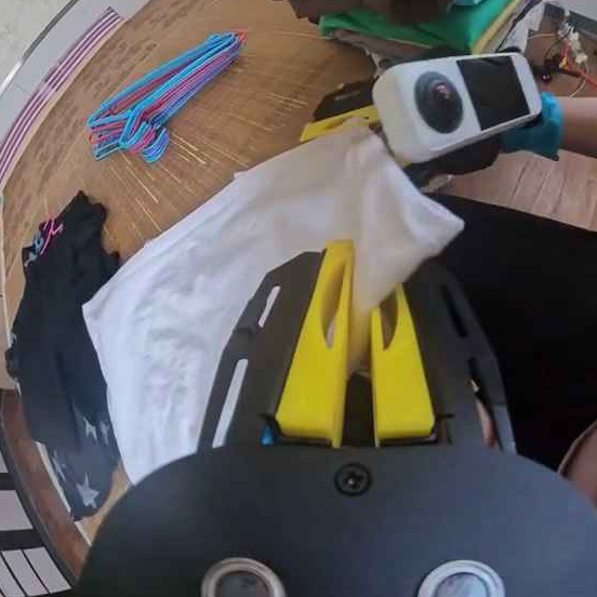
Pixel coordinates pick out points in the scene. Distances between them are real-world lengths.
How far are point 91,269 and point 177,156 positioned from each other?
300 millimetres

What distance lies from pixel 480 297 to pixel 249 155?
435 mm

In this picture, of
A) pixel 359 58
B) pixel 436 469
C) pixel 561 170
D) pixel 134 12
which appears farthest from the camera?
pixel 134 12

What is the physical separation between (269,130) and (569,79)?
1.366 metres

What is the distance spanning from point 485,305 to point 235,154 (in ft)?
1.553

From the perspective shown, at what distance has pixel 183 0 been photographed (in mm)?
994

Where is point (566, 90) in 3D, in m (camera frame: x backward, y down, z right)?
(-0.740, -0.837, 1.090)

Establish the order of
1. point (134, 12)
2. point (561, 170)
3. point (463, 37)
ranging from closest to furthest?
point (463, 37) < point (561, 170) < point (134, 12)

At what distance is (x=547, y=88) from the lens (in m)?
0.771

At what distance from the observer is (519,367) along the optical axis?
225mm

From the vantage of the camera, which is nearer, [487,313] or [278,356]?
[278,356]

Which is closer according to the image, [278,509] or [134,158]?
[278,509]

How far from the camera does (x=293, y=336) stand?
86 millimetres

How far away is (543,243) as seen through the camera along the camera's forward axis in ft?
0.746

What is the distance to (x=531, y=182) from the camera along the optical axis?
808 millimetres

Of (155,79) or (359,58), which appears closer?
(359,58)

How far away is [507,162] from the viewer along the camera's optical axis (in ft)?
2.788

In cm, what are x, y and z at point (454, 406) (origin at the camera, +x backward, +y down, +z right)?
(-6.3, 2.6, 3.4)

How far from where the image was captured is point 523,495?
0.041 metres

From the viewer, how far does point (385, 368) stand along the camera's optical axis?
7.6cm

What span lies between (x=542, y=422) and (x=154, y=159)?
2.596ft

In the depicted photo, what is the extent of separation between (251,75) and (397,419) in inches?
28.68

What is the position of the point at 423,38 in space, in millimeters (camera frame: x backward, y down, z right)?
(-266, -319, 142)
